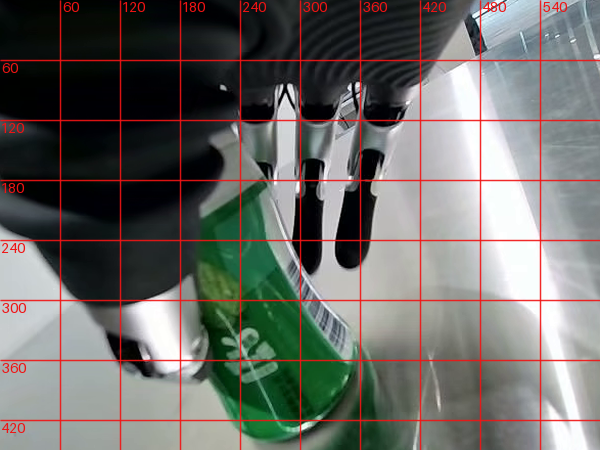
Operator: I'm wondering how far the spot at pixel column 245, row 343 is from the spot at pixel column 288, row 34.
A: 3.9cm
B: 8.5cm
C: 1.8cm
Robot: B
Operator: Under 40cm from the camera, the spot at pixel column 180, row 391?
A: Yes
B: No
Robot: A
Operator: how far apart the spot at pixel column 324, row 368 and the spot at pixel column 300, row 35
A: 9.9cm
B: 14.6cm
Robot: A
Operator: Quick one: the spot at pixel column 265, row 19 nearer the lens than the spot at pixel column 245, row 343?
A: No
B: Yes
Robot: B
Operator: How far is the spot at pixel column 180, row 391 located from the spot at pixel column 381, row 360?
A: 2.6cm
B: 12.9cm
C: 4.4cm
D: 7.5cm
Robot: B
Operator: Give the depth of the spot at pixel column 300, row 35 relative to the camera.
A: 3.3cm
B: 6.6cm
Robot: B
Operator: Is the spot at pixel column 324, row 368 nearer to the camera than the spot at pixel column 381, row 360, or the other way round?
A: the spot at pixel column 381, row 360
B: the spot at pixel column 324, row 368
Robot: B
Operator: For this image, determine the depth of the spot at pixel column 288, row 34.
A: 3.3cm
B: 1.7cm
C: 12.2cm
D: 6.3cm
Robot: D
